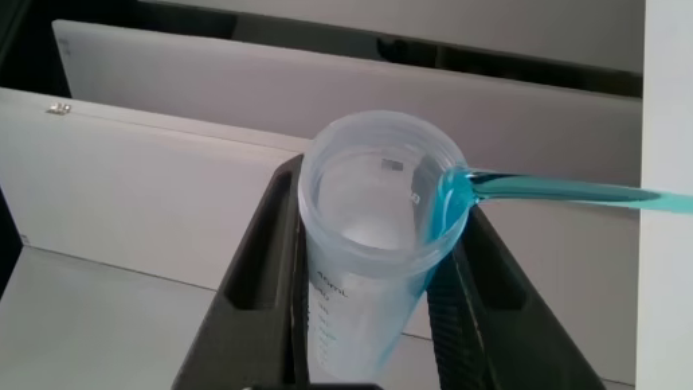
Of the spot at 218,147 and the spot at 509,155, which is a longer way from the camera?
the spot at 509,155

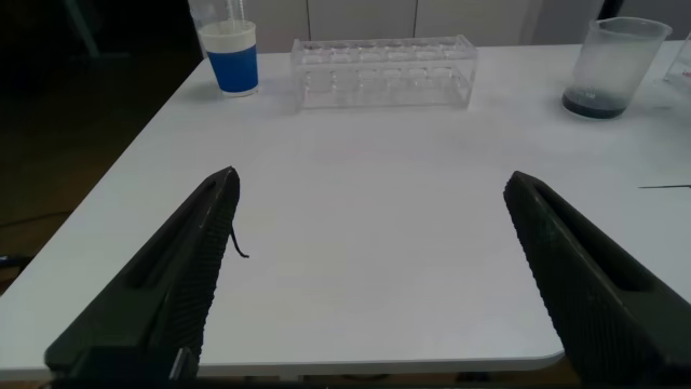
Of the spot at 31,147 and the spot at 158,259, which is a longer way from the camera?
the spot at 31,147

